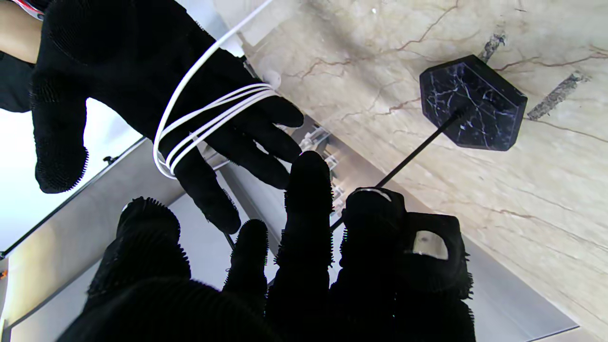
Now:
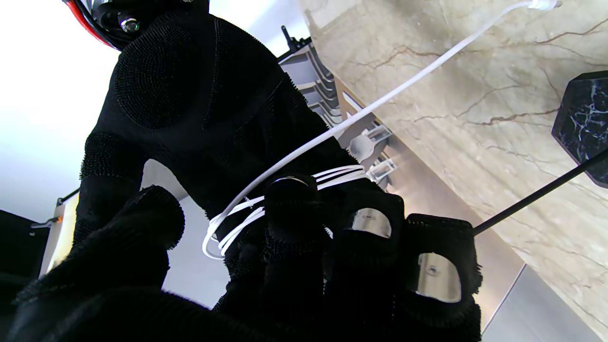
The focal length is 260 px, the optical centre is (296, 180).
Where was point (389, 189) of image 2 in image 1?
[335, 181]
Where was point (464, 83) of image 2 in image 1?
[365, 84]
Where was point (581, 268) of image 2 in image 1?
[476, 214]
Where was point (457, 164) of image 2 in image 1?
[380, 150]
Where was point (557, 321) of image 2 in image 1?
[479, 263]
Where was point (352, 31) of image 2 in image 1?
[277, 48]
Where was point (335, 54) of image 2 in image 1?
[269, 69]
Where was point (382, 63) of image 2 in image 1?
[306, 73]
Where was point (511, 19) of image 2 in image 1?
[378, 34]
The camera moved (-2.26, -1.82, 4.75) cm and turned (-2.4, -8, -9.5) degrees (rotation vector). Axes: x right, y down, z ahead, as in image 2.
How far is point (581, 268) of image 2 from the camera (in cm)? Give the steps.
In image 1: (476, 214)
Lens distortion: too large to triangulate
Depth by eye: about 27.2 cm
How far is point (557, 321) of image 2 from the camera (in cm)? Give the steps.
In image 1: (479, 263)
Lens distortion: too large to triangulate
Depth by eye: about 36.2 cm
